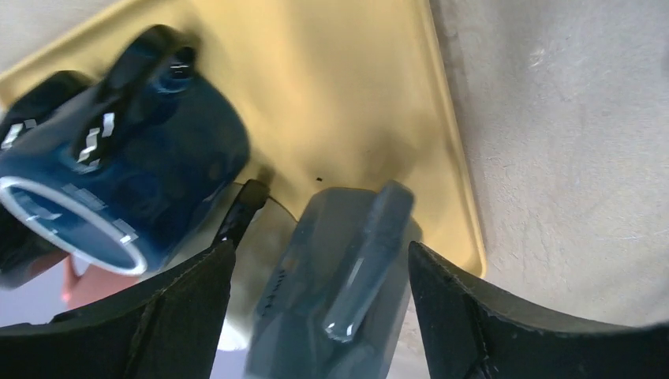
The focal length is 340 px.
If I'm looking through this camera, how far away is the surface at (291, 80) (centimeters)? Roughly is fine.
Approximately 16 cm.
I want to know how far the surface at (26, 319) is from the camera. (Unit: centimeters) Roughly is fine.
Roughly 36 cm from the viewpoint.
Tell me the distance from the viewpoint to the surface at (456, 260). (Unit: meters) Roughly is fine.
Around 0.22 m.
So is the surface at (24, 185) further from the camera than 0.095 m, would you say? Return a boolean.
true
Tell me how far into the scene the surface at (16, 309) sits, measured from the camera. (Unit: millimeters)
It's roughly 352 mm from the lens.
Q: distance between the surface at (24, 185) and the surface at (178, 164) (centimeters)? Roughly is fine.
I get 6 cm.
